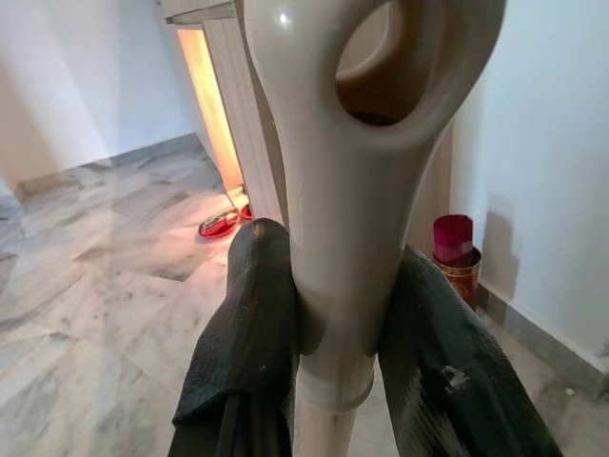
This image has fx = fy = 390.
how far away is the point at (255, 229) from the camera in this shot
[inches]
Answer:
3.5 in
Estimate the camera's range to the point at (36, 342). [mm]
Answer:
1208 mm
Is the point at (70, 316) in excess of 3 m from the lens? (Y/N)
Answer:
N
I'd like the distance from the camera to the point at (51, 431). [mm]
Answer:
931 mm
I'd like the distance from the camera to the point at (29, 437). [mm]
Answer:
927 mm
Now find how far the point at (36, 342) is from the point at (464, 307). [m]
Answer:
1.483 m
